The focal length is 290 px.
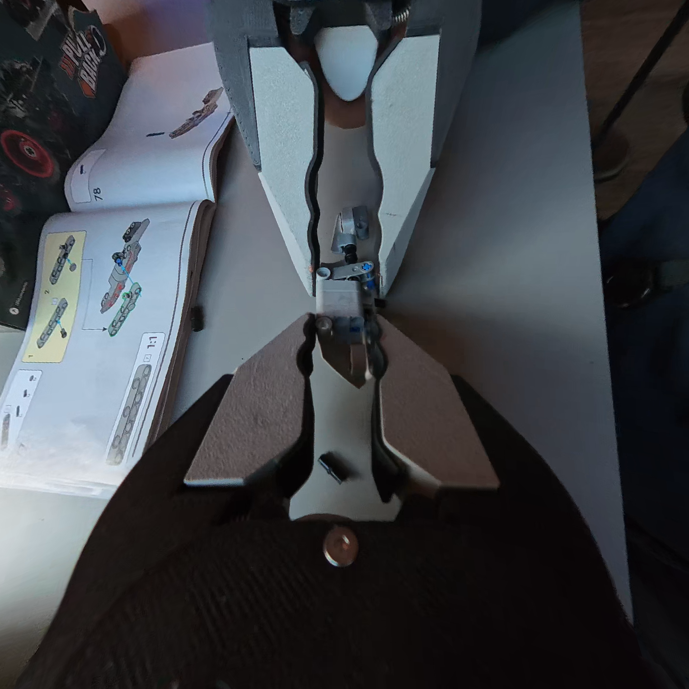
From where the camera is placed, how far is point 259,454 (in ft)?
0.227

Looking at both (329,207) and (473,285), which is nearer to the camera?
(473,285)

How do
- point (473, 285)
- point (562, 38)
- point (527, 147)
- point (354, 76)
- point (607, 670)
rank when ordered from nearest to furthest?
point (607, 670)
point (354, 76)
point (473, 285)
point (527, 147)
point (562, 38)

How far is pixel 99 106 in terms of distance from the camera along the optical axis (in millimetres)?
253

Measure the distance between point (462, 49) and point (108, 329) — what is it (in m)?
0.235

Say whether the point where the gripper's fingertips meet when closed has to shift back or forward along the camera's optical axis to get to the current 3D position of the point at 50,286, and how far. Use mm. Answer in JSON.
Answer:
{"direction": "forward", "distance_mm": 53}

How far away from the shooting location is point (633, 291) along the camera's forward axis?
7.53 inches

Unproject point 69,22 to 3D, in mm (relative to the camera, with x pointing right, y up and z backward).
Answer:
(-218, 255, -229)

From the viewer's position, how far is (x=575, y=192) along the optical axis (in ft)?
0.553

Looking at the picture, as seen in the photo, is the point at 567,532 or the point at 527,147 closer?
the point at 567,532

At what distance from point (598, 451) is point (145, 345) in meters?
0.248

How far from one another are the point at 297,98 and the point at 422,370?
117 millimetres

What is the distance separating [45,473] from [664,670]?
1.596 feet

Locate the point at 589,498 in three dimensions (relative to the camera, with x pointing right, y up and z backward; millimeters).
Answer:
(107, -67, -126)

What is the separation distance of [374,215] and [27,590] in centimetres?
28.7

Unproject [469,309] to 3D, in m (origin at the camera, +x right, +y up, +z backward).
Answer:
(0.069, 0.019, -0.159)

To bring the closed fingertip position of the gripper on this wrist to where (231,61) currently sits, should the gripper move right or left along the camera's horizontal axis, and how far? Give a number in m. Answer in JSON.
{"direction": "left", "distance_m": 0.043}

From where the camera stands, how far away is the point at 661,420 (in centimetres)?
17.3

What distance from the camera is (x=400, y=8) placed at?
106 millimetres

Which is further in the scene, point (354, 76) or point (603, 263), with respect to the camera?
point (603, 263)

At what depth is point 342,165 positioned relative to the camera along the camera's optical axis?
0.204 m

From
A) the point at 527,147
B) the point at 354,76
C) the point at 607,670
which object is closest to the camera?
the point at 607,670

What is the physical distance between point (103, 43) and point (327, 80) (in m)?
0.266

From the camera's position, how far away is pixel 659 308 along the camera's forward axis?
0.179 metres

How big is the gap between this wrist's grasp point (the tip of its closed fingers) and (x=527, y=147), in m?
0.163

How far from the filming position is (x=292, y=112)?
0.384 ft

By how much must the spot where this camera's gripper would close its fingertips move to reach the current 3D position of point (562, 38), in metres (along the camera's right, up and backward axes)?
(0.154, 0.200, -0.051)
